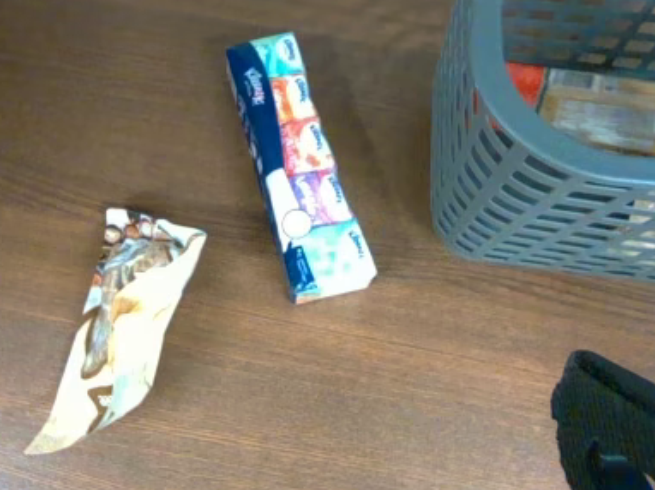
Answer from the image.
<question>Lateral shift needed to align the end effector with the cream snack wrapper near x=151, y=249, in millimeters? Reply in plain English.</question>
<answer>The arm's lateral step to align the jaws with the cream snack wrapper near x=151, y=249 is 108 mm left.</answer>
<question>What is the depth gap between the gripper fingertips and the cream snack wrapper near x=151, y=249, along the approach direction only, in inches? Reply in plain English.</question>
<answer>Looking down the gripper's axis, the fingertips are behind the cream snack wrapper near x=151, y=249 by 13.2 in.</answer>
